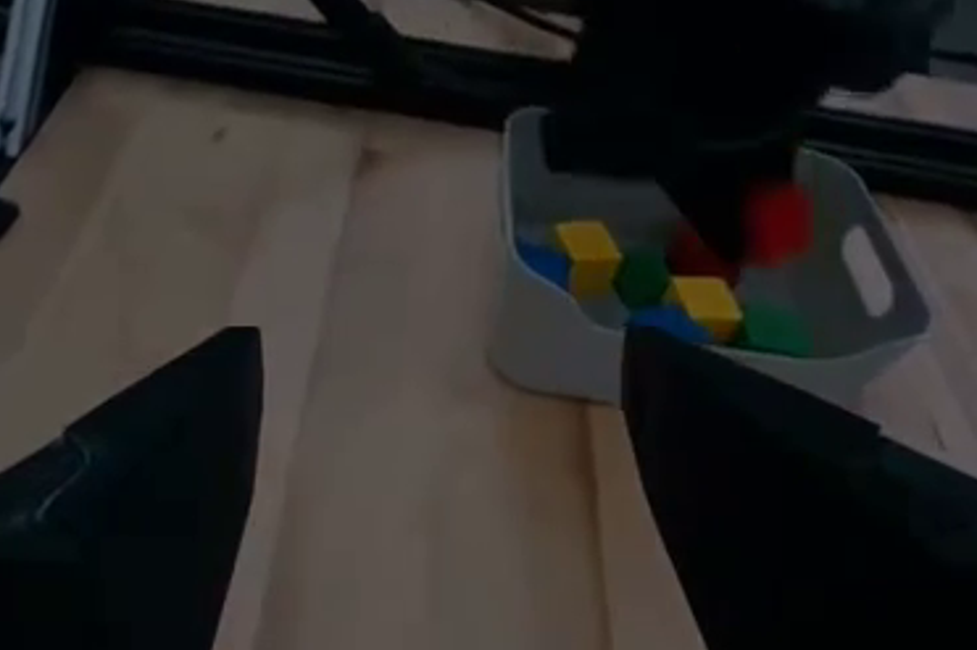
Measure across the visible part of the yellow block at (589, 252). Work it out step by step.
Physical size ≈ 4.0 cm
Edge pixels: (581, 221), (601, 292)
Size in pixels = √((601 - 581)² + (292 - 221)²) = 74 px
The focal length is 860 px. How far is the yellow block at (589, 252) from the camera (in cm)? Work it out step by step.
Depth = focal length × physical size / size in pixels = 860 × 4.0 / 74 = 46.5 cm
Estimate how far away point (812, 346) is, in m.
0.456
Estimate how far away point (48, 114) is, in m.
0.540
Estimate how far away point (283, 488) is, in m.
0.367
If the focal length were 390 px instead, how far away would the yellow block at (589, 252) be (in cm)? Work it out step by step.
Depth = focal length × physical size / size in pixels = 390 × 4.0 / 74 = 21.1 cm
